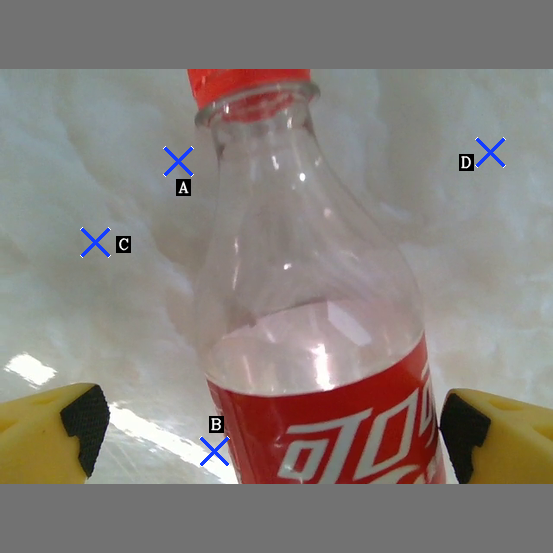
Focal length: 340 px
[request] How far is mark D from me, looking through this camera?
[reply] 13.6 centimeters
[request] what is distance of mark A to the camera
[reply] 11.5 centimeters
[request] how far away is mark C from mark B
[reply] 9.0 centimeters
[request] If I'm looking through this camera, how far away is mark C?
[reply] 11.4 centimeters
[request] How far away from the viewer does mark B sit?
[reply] 13.2 centimeters
